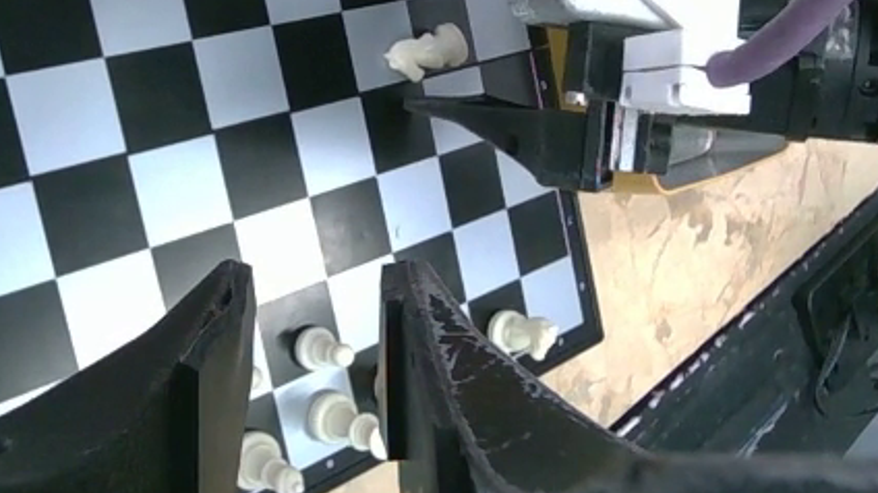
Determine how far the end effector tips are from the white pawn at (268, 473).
The fingertips are 17.1 cm from the white pawn at (268, 473).
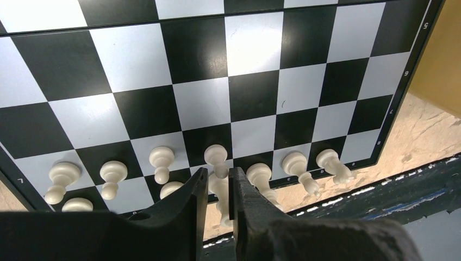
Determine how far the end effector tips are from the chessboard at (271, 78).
The fingertips are 6.6 cm from the chessboard at (271, 78).
